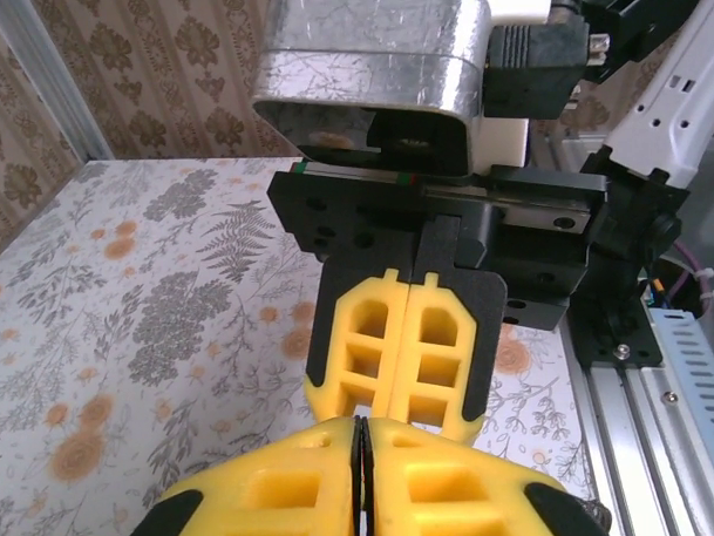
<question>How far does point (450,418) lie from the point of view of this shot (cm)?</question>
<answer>Maybe 11.9cm.</answer>
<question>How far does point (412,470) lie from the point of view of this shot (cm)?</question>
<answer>Maybe 7.1cm.</answer>
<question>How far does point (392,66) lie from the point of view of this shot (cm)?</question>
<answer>Maybe 7.8cm.</answer>
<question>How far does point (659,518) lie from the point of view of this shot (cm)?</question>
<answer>Maybe 32.7cm.</answer>
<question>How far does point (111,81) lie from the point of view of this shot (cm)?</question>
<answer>Maybe 72.6cm.</answer>
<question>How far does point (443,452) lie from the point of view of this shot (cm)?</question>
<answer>Maybe 7.4cm.</answer>
